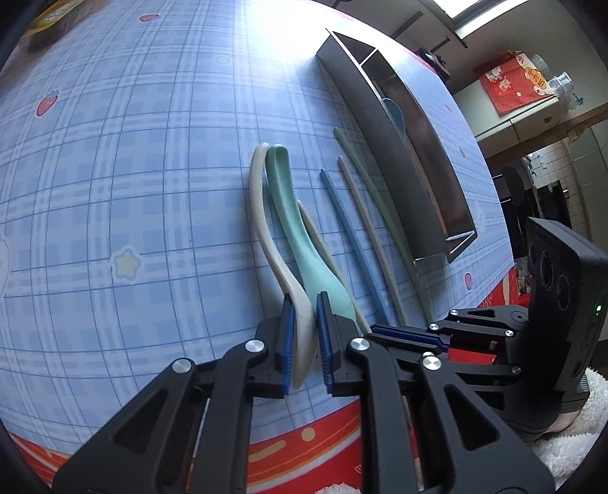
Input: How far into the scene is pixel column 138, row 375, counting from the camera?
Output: 8.9 centimetres.
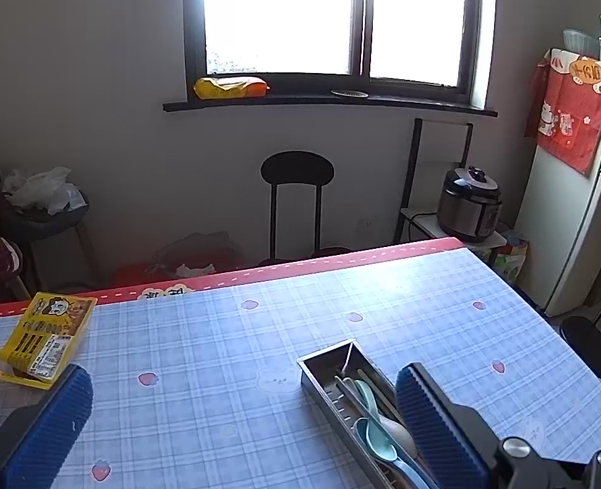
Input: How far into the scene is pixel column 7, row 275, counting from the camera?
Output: 70.7 centimetres.
